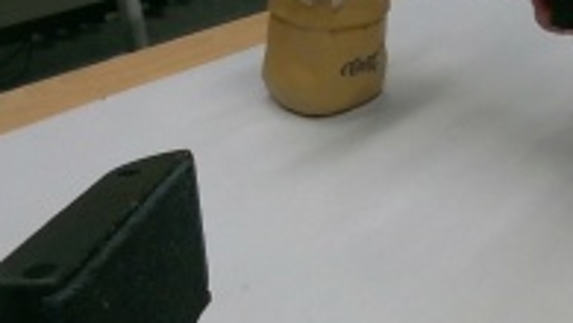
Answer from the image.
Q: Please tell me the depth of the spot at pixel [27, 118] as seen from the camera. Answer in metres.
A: approximately 0.473 m
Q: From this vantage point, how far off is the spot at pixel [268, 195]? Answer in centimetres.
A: approximately 35.6 cm
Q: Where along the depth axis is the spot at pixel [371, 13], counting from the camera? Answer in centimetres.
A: approximately 40.3 cm
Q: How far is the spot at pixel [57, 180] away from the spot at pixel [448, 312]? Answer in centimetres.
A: approximately 22.8 cm
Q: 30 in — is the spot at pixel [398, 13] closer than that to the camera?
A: yes
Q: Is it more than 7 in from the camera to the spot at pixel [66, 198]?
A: yes
